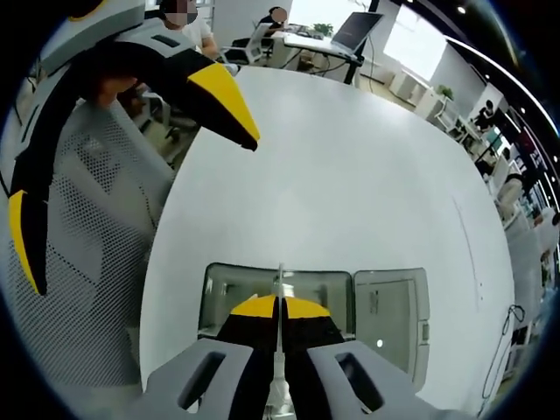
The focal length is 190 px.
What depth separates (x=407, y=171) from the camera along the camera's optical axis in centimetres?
30.4

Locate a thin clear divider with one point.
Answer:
(281,283)

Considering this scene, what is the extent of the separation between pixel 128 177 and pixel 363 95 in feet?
2.16

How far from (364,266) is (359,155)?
19.7 cm

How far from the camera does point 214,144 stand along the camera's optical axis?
0.832ft

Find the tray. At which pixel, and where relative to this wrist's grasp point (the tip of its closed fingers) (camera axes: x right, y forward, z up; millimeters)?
(226, 293), offset (-56, 33, -14)

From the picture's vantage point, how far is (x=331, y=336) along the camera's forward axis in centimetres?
6.3

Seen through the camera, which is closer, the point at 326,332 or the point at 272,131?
the point at 326,332

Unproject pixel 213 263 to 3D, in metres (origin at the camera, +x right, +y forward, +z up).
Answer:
(-0.050, 0.128, -0.037)

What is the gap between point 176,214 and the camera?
0.19 meters

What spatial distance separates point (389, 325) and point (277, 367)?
0.12 metres

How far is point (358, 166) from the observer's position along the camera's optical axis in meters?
0.28

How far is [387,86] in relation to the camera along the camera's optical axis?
10.571 feet

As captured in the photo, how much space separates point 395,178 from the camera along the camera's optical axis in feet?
0.93

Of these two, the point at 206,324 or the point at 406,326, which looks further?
the point at 406,326

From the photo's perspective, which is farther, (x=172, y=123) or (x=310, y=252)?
(x=172, y=123)

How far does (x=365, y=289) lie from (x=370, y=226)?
9.9 cm

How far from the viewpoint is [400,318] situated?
0.460 feet

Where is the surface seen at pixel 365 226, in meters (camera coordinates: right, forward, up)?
(0.109, 0.222, -0.016)
